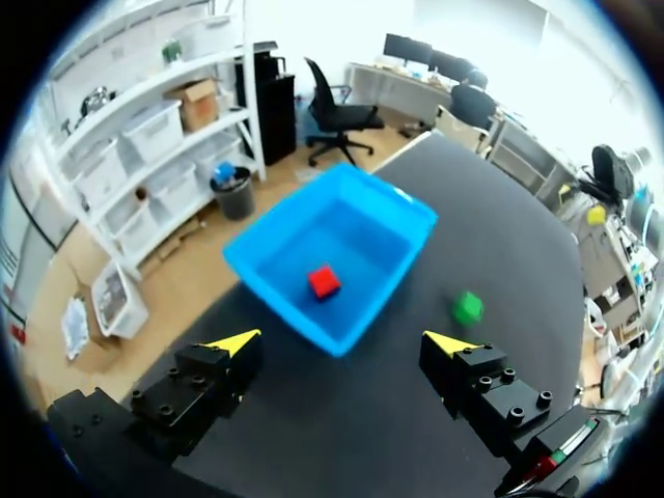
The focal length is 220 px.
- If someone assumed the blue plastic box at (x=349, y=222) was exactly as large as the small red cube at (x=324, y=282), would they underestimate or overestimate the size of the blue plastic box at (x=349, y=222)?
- Underestimate
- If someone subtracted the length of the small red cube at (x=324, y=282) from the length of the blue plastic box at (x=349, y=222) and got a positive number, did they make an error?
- No
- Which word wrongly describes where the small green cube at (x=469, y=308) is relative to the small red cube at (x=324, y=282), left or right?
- Left
